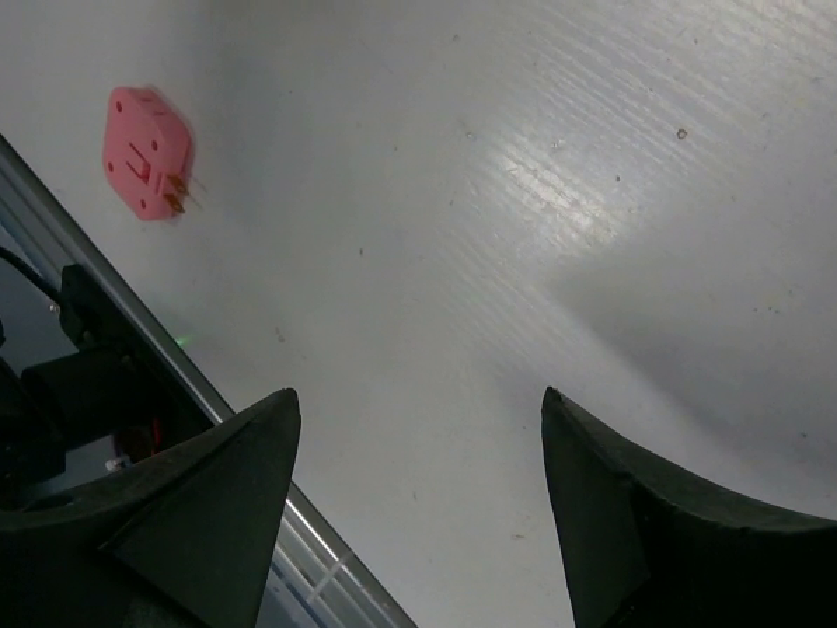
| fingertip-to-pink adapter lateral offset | 156 mm to the left |
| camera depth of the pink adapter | 302 mm |
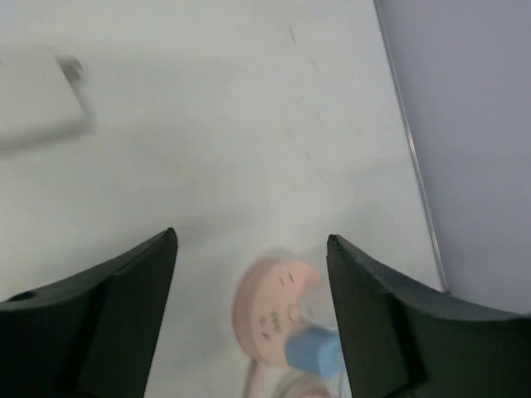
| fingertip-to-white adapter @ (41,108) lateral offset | 137 mm to the left |
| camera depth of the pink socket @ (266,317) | 289 mm |
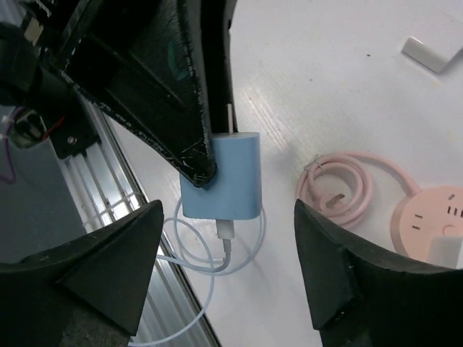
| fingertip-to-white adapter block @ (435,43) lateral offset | 244 mm to the right |
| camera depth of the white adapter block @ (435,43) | 342 mm |
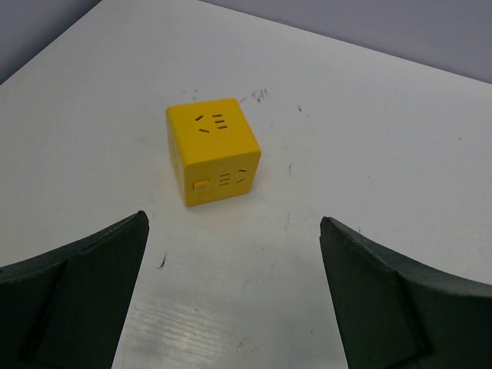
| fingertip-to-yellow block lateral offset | 17 mm to the left |
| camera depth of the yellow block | 213 mm |
